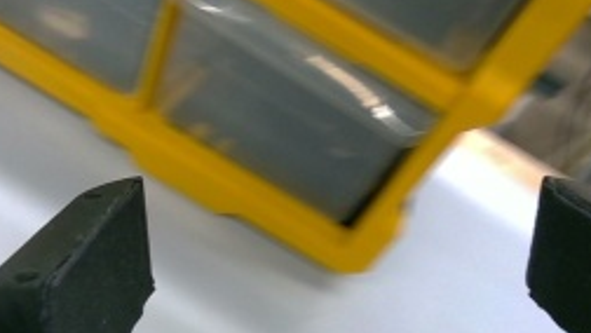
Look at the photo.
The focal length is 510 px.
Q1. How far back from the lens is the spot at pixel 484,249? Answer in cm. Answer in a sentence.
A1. The spot at pixel 484,249 has a depth from the camera of 33 cm.

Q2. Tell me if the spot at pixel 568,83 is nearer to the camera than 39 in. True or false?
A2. false

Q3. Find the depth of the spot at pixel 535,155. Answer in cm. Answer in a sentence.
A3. From the lens, the spot at pixel 535,155 is about 165 cm away.

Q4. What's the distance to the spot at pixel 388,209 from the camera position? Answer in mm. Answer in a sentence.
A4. From where the picture was taken, the spot at pixel 388,209 is about 222 mm away.

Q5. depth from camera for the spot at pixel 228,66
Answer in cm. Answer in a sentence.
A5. The distance between the lens and the spot at pixel 228,66 is 23 cm.

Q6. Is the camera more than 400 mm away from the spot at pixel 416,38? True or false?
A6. false

